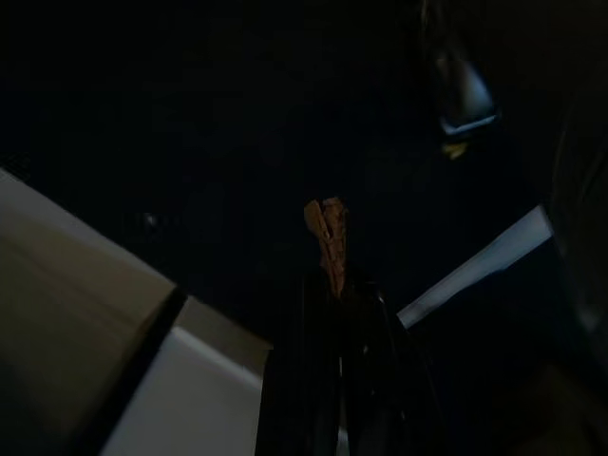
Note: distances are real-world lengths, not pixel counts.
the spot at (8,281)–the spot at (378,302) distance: 0.99 meters
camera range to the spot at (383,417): 0.07 meters
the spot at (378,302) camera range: 0.09 meters
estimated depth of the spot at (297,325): 0.08 meters
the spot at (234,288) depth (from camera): 0.84 meters
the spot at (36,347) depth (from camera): 0.83 meters
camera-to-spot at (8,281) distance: 0.82 meters
